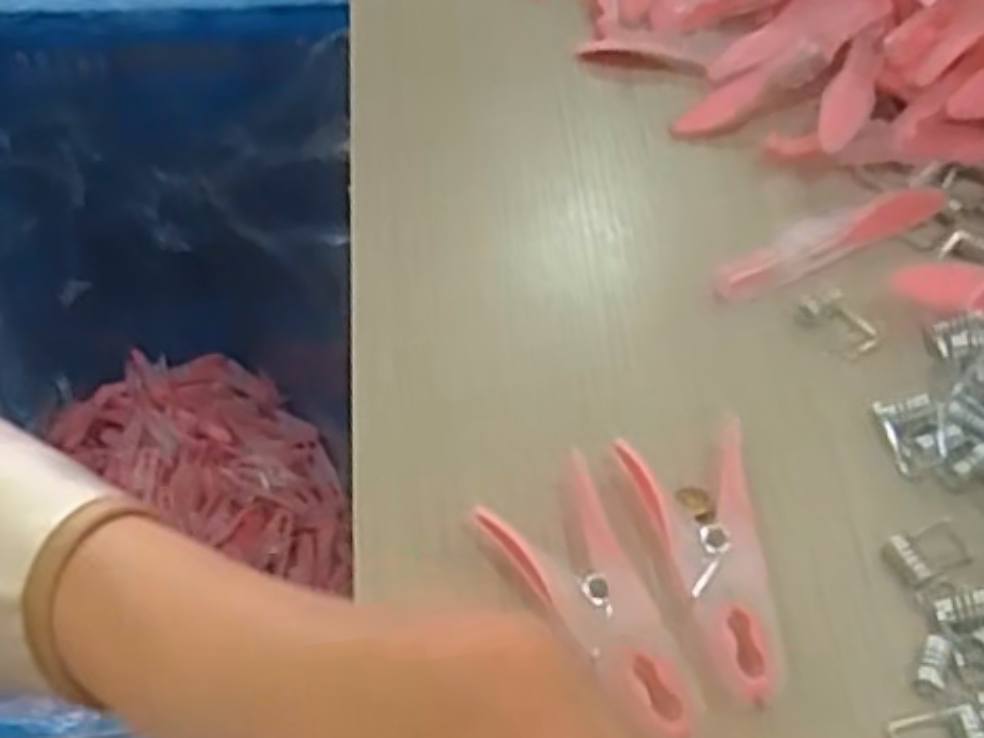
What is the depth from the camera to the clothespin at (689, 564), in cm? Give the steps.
Edges: (719, 438), (769, 702)
True size across the view ≈ 7.1 cm
Apparent size = √((769 − 719)² + (702 − 438)²) = 269 px
Focal length ≈ 1200 px
Depth = focal length × true size / apparent size = 1200 × 7.1 / 269 = 31.7 cm
